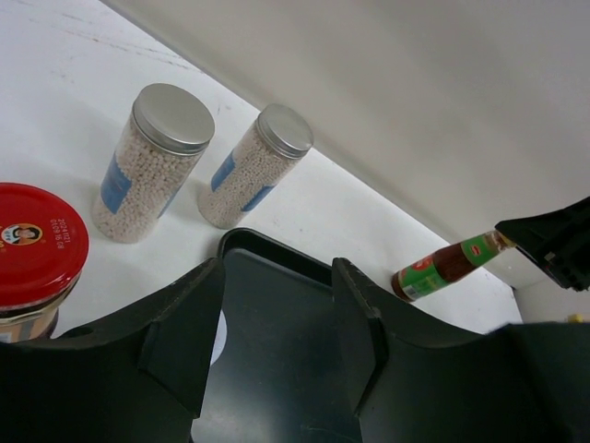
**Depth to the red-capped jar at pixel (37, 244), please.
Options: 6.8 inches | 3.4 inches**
6.8 inches

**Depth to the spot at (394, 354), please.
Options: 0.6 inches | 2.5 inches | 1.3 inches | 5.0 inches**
2.5 inches

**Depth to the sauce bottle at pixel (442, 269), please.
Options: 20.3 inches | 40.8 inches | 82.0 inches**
20.3 inches

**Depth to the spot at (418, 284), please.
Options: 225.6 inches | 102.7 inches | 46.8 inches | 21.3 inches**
21.3 inches

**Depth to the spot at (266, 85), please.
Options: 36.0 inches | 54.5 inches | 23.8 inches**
23.8 inches

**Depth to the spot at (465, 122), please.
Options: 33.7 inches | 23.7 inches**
23.7 inches

